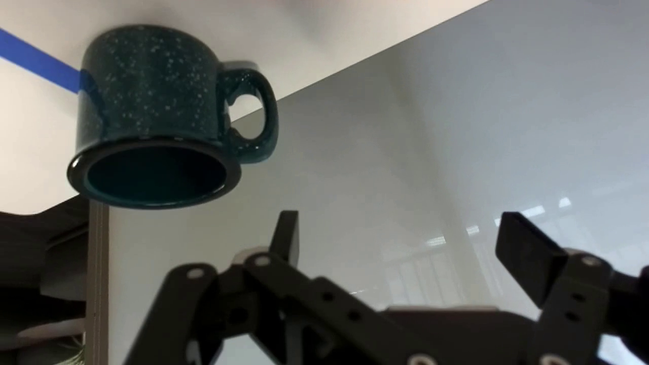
> I'm trying to tell which is farther from the camera, the surface at (247, 214) or the dark teal speckled cup at (151, 86).
The surface at (247, 214)
> Which sits further from the lens, the surface at (138, 192) or the surface at (223, 218)?
The surface at (223, 218)
> Tell me the distance from the viewpoint to the surface at (225, 135). Give it in cm.
23.9 cm
> What's the distance between the dark teal speckled cup at (151, 86) and the surface at (138, 192), in cm?
8.7 cm
> Give me the range from the camera to the surface at (115, 131). Give it in cm.
20.2 cm
> Estimate the distance between the camera and the surface at (199, 233). Give it in cm.
116.0 cm
> How far away from the viewer does the surface at (371, 234) sit, in cm?
94.7 cm
